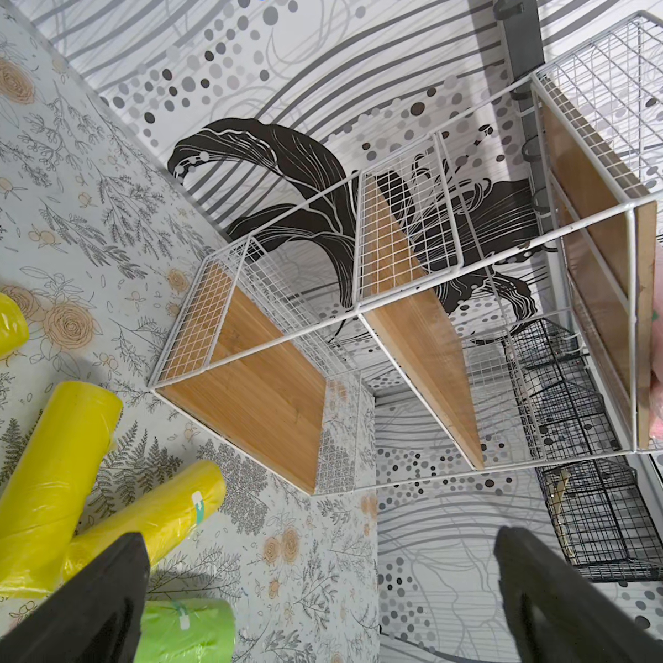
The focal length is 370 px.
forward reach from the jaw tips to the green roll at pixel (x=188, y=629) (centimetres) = 10.7
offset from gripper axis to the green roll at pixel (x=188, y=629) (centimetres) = 10.6 left and 25.1 down
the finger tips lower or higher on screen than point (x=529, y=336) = lower
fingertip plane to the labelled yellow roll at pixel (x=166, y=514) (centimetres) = 15.2
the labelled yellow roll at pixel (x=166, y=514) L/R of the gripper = left
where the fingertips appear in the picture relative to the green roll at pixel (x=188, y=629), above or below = above
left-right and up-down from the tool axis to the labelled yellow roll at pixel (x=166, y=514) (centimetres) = 12.7 left and 18.0 down
